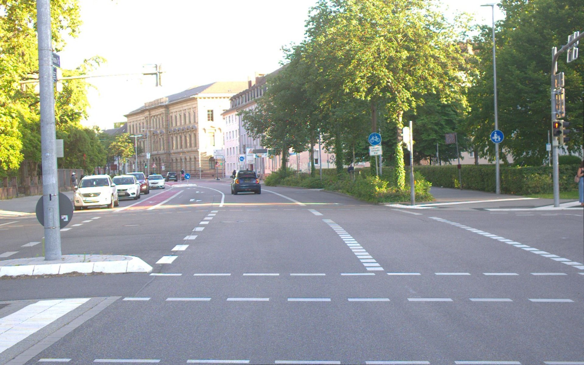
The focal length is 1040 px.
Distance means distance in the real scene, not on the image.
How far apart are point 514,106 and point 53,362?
41922 mm

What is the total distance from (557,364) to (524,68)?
128 feet

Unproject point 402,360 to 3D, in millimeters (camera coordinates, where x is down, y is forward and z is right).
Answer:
(1453, 8396, 905)

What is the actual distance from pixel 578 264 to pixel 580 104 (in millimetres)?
28910

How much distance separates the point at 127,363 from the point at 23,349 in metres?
1.15

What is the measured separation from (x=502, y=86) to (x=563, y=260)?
116 ft

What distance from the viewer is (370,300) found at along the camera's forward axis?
40.0ft

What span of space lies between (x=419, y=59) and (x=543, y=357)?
35403 millimetres

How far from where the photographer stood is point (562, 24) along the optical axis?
153 feet

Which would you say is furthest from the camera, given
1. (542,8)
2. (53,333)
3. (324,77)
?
(542,8)

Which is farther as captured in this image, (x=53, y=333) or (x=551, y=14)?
(x=551, y=14)

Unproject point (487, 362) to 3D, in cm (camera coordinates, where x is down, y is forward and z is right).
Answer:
(146, 833, 158)

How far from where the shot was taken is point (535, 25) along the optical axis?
47.3 meters

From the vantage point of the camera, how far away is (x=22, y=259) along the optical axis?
62.7ft

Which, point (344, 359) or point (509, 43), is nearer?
point (344, 359)

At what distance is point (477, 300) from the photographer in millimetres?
12214

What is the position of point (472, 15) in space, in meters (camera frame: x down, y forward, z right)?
(-6.38, 41.00, 7.19)

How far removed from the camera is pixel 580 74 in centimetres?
4386

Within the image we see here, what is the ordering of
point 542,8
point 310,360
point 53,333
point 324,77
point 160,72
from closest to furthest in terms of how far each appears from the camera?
point 310,360
point 53,333
point 160,72
point 324,77
point 542,8

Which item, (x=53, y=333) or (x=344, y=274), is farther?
(x=344, y=274)

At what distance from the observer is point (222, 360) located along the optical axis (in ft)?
27.3

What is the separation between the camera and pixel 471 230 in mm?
24794

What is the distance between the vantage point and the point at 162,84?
41.7 meters
